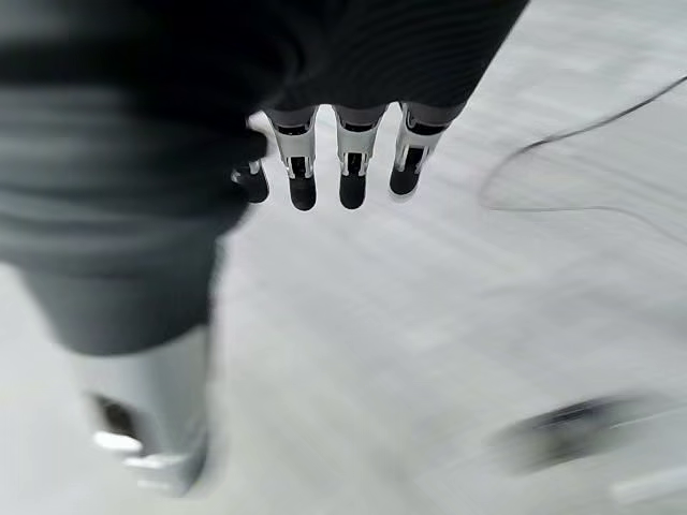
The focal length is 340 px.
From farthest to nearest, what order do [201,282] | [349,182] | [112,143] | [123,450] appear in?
[349,182] → [123,450] → [201,282] → [112,143]

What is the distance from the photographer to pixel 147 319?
0.065 meters

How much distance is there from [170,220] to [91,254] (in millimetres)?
13

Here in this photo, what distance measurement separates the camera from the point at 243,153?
6.1 cm

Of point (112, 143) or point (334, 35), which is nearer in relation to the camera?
point (112, 143)

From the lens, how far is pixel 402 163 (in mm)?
176

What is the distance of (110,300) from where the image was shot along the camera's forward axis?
0.199 ft

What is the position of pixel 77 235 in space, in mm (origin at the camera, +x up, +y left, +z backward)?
(6, 38, -51)

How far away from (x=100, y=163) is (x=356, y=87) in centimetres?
6.2

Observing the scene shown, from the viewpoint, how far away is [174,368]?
0.075m

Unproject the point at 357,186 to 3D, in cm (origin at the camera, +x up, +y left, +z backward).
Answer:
(5.5, -2.0, -21.1)

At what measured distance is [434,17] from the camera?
71mm

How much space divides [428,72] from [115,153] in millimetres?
73

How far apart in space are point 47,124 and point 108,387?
0.053 metres

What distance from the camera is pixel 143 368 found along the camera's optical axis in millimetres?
71

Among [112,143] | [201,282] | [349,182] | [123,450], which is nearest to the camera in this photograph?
[112,143]

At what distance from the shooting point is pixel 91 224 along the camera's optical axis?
0.168ft

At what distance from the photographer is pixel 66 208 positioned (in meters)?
0.050

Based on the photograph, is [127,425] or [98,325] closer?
[98,325]

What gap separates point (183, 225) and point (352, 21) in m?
0.056

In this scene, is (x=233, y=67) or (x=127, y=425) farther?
(x=127, y=425)

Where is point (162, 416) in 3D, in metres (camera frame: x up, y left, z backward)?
(-0.037, 0.042, -0.087)

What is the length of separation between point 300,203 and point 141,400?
0.482 ft
